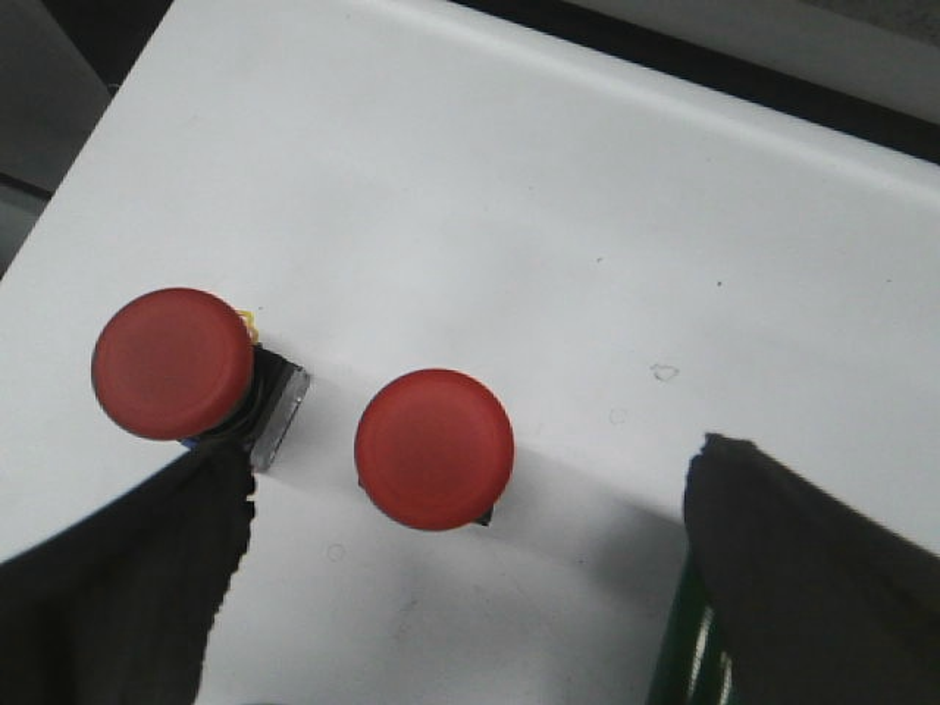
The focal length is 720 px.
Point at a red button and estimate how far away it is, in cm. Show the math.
Position in the image: (171, 363)
Endpoints: (93, 363), (251, 363)
Apparent span = 251 - 93 = 158 px
Physical span ≈ 3.8 cm
Distance from the camera = focal length * physical span / apparent span = 720 * 3.8 / 158 = 17.3 cm
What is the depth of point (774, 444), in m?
0.247
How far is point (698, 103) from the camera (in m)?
0.286
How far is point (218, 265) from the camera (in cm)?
26.2
